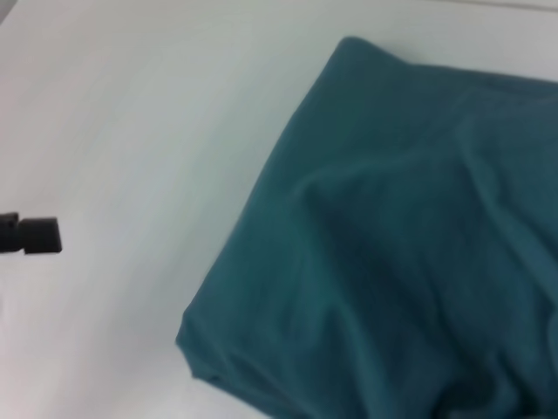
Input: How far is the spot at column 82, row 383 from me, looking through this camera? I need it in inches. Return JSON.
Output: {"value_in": 14.2}
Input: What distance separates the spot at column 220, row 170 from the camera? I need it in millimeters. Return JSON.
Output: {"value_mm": 385}
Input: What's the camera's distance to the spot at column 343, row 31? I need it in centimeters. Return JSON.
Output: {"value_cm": 39.4}
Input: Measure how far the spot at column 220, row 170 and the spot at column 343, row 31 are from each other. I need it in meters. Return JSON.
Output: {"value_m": 0.138}
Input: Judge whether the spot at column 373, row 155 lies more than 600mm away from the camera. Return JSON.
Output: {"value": false}
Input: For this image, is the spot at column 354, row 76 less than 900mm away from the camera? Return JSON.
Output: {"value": true}
